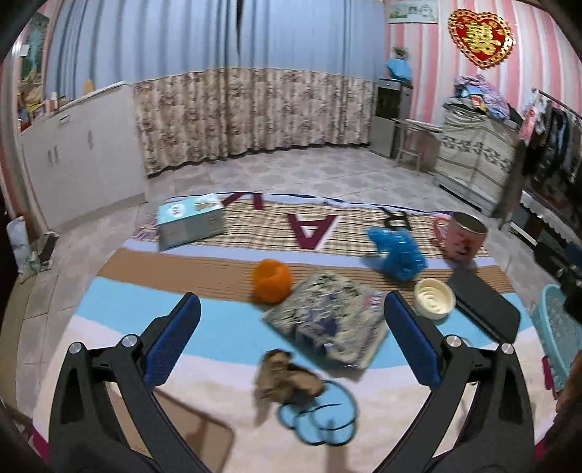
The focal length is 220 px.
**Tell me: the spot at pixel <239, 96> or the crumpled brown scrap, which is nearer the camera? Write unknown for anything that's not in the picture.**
crumpled brown scrap

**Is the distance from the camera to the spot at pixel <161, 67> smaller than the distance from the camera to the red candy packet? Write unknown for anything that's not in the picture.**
unknown

